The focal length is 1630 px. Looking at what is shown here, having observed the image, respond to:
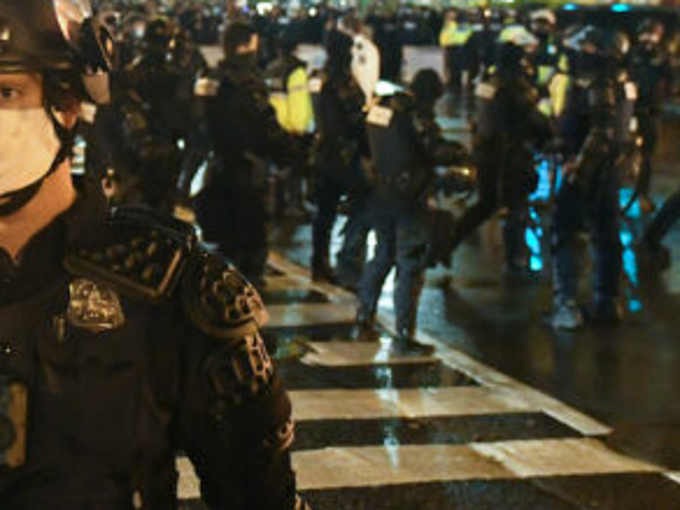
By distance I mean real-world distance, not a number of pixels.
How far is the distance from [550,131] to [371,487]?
5989 mm

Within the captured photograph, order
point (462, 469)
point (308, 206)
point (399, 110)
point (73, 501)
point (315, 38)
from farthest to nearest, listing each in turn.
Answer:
1. point (315, 38)
2. point (308, 206)
3. point (399, 110)
4. point (462, 469)
5. point (73, 501)

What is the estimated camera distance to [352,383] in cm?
987

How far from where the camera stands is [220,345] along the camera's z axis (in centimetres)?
284

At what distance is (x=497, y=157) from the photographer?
524 inches

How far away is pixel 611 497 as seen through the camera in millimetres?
7835

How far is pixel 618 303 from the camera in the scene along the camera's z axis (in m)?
11.8

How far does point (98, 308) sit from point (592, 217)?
363 inches

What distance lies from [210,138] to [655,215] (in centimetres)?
506

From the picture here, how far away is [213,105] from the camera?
11855 millimetres

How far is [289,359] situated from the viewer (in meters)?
10.4

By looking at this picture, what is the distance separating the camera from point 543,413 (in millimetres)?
9331

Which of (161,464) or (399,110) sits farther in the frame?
(399,110)

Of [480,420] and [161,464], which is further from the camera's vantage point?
[480,420]

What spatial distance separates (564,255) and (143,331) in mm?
8971

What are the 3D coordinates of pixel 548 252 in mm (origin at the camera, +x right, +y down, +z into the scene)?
(1530, -21, 12224)

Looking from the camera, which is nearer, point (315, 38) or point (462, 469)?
point (462, 469)

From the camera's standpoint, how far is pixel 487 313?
12.2m

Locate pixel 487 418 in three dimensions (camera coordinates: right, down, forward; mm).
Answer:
(810, 896, 9163)

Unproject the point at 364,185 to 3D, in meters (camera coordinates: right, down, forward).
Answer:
(0.17, -0.49, 11.42)

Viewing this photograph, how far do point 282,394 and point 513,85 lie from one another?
33.7 ft

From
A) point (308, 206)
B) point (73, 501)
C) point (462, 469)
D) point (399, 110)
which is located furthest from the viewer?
point (308, 206)

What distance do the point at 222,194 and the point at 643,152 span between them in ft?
18.0
